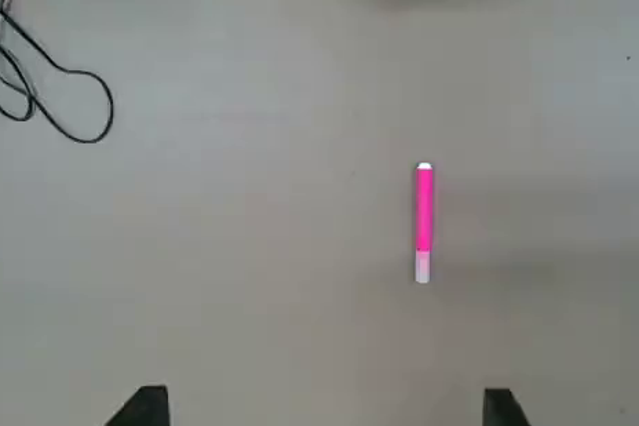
end effector aim correction toward the pink marker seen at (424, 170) = right by 73 mm and up by 53 mm
the pink marker camera distance = 579 mm
